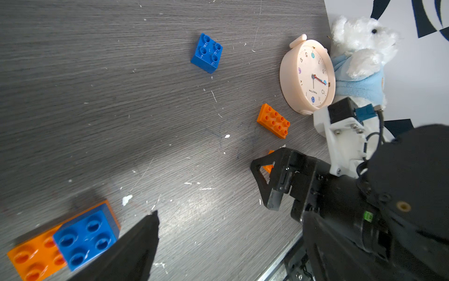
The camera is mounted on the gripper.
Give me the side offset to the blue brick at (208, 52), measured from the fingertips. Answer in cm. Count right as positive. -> -2.4
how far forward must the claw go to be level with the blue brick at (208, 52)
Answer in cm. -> 16.1
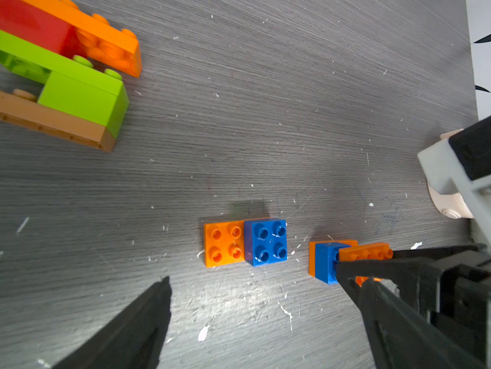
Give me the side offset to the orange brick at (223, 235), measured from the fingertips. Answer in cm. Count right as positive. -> -3.1
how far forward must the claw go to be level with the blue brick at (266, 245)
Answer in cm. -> 6.1
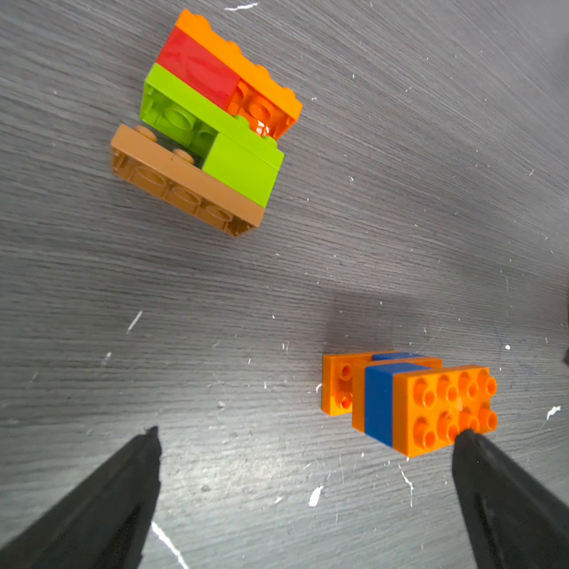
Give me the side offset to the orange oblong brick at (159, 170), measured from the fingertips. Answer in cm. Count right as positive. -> -5.5
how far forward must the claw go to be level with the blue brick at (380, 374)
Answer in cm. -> 5.4
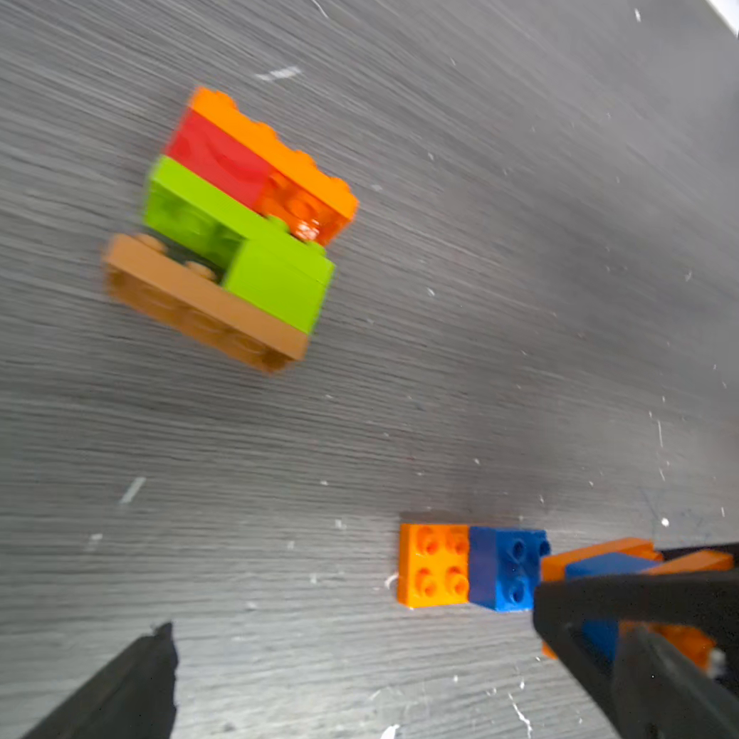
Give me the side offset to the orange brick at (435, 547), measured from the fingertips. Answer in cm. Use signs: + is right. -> +2.2
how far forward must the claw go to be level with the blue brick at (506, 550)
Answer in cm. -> 9.2
